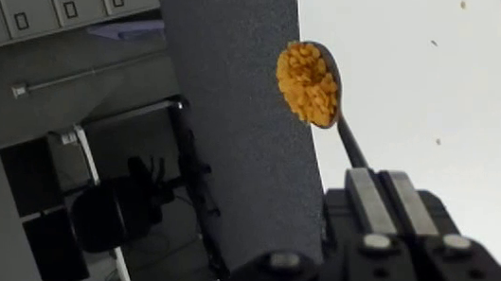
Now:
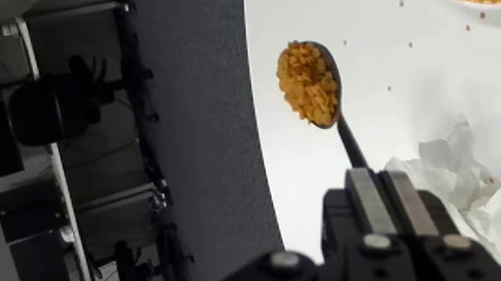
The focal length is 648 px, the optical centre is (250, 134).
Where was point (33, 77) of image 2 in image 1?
[94, 182]
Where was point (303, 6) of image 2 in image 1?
[380, 102]
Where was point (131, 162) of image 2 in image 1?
[195, 259]
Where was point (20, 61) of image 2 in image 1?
[80, 168]
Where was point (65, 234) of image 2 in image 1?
out of view
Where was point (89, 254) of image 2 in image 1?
out of view
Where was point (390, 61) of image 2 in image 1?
out of view
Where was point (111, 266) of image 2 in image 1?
out of view
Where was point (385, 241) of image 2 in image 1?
on the gripper
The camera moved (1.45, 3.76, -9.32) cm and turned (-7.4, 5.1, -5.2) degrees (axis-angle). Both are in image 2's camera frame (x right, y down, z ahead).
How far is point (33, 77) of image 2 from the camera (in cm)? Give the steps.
Match in image 1: (94, 182)
Lens distortion: small
With the camera's turn undone = (94, 182) rotated by (7.4, -5.1, 5.2) degrees = (31, 81)
Shift in y = 81 − 77 = 4 px, too small to triangulate
Estimated depth ≈ 436.5 cm
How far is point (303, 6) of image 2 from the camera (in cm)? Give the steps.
Match in image 1: (380, 102)
Lens distortion: small
With the camera's turn undone = (380, 102) rotated by (7.4, -5.1, 5.2) degrees = (328, 28)
Shift in x = 328 − 303 = 25 px
Pixels from centre = 328 − 250 = 78 px
Depth = (focal length × move right − pixels from centre × move ahead) / shift = (648 × 1.45 − 78 × (-9.32)) / 25 = (939.6 − (-726.96)) / 25 = 1666.56 / 25 = 66.7 cm
